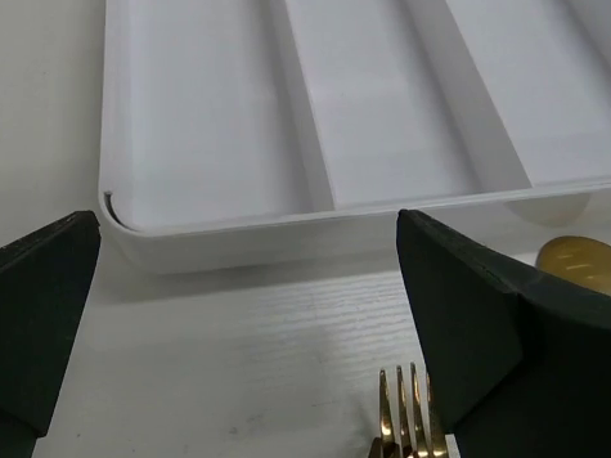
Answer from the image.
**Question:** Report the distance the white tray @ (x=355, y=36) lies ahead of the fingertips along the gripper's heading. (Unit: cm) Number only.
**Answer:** 13.9

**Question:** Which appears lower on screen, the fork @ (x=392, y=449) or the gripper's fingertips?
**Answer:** the fork @ (x=392, y=449)

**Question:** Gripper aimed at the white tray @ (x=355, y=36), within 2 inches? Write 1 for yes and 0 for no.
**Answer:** 0

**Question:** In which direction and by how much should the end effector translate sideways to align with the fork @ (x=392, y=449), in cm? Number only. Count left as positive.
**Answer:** -5.0

